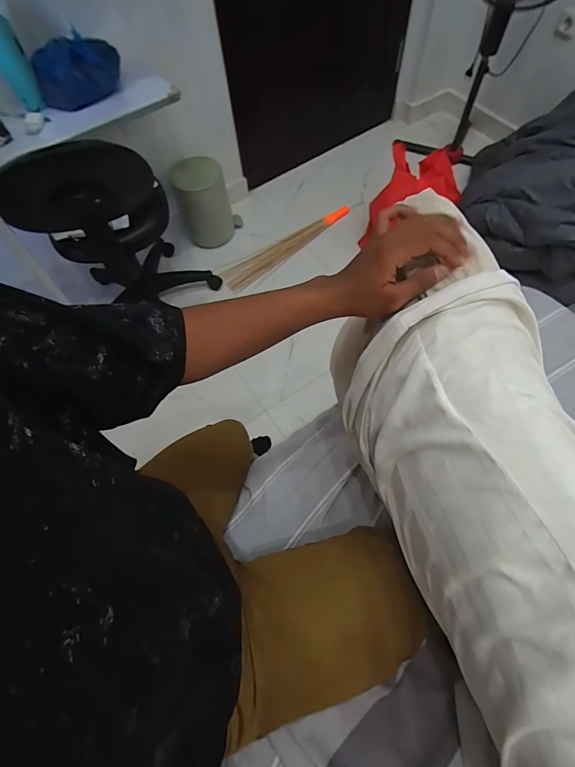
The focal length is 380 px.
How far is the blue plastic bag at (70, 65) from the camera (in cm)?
111.8
